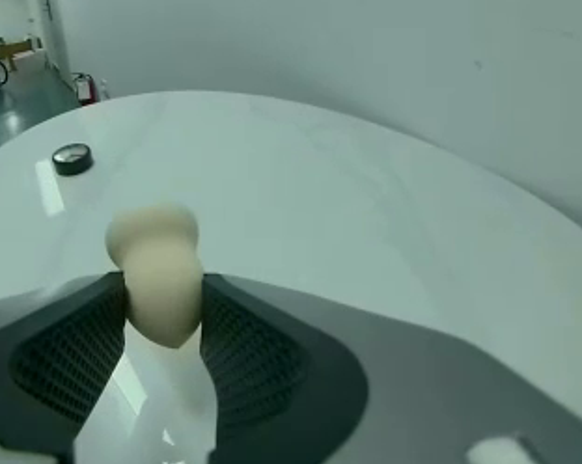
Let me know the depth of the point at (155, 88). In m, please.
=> Around 0.845m
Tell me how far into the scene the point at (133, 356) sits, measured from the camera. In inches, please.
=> Around 6.0in
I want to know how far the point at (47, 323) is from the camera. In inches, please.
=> Around 2.3in
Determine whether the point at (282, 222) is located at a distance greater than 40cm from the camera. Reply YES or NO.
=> NO
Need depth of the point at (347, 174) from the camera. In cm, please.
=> Around 33.0cm
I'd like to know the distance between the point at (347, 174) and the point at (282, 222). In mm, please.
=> Around 115mm
